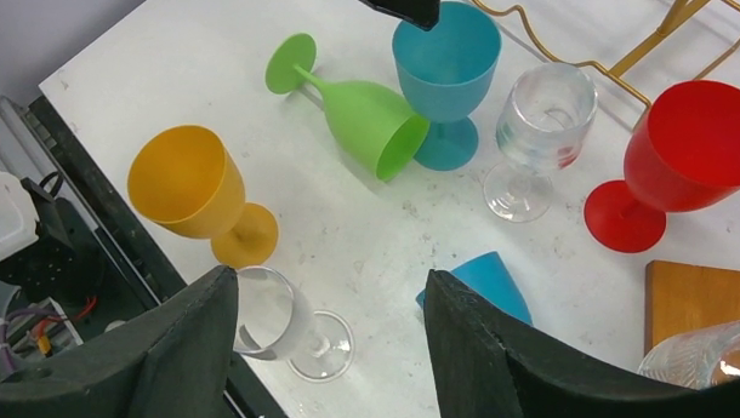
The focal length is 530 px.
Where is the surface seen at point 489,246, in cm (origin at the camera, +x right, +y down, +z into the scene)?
(11.7, 3.7, 52.9)

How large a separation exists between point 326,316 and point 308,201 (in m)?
0.13

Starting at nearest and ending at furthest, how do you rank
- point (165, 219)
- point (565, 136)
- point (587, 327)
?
point (565, 136)
point (165, 219)
point (587, 327)

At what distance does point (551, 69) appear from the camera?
388 mm

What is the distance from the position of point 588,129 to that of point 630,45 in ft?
0.90

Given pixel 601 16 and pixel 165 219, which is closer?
pixel 165 219

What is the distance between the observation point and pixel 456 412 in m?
0.11

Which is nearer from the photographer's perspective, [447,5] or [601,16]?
[447,5]

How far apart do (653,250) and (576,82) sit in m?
0.22

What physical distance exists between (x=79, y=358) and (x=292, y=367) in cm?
44.8

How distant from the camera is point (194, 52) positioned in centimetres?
65.2

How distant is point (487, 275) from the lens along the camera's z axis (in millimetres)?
441

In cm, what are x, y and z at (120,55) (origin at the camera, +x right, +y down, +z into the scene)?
(-32.5, -20.0, 66.4)

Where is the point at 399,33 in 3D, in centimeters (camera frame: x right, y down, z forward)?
(2.4, -14.3, 43.1)

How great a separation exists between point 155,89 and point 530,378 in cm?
65.9

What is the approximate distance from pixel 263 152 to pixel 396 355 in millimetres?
266

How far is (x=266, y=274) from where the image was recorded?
32.3 centimetres

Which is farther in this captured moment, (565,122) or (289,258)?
(289,258)

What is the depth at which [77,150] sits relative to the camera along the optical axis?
627 millimetres

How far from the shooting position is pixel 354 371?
1.641ft

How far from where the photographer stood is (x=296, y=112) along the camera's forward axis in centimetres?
60.6

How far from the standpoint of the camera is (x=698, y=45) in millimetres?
582

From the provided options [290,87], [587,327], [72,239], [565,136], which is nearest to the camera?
[565,136]
